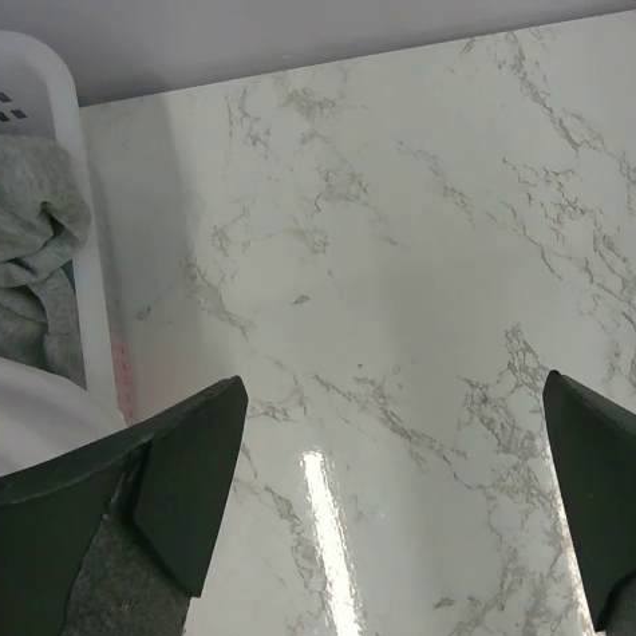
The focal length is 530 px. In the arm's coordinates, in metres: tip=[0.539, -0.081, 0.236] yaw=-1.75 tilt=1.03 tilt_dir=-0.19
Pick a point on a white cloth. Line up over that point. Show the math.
White cloth: at (24, 415)
Where the gripper would land: (392, 398)
Error right in the picture ≈ -0.168 m
Error up in the picture ≈ -0.008 m
Picture right, in the arm's axes = (cos(yaw), sin(yaw)) = (cos(-1.75), sin(-1.75)) = (-0.178, -0.984)
Picture up, in the arm's axes = (-sin(yaw), cos(yaw)) = (0.984, -0.178)
Move = error right · picture right + error up · picture up = -0.168 · (-0.178, -0.984) + (-0.008) · (0.984, -0.178) = (0.022, 0.167) m
New position = tip + move = (0.539, -0.081) + (0.022, 0.167) = (0.561, 0.086) m
Length of the move = √(0.022² + 0.167²) = 0.168 m
Lined up before the move (within 0.02 m)? 0.168 ≥ 0.02, so no
